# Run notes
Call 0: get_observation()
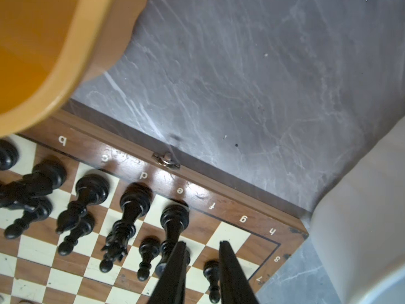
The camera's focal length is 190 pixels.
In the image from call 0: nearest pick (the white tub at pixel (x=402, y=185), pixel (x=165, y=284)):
Pixel (x=165, y=284)
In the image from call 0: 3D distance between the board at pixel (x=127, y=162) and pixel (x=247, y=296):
0.091 m
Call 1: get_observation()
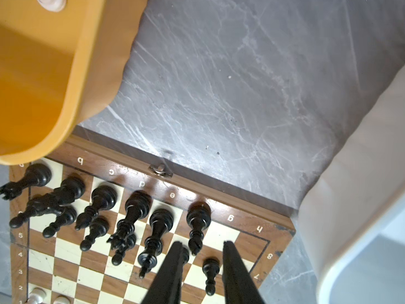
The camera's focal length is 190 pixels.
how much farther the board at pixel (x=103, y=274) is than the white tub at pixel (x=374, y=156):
0.085 m
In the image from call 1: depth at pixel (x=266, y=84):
0.130 m
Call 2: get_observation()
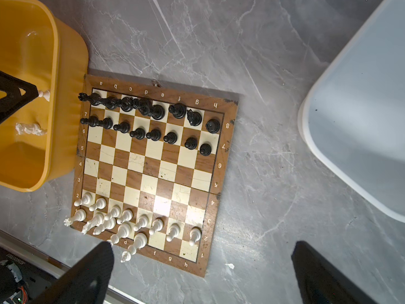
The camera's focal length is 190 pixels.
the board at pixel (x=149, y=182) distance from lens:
0.278 m
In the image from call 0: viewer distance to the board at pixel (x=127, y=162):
0.117 m
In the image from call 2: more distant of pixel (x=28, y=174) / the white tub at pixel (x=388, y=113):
Pixel (x=28, y=174)
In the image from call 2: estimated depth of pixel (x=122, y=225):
0.289 m
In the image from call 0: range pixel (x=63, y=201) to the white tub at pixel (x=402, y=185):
0.204 m
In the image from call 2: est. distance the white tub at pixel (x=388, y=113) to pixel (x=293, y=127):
0.101 m
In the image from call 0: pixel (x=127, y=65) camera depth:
0.108 m
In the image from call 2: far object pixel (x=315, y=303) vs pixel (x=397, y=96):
Pixel (x=397, y=96)
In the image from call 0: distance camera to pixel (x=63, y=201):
0.128 m
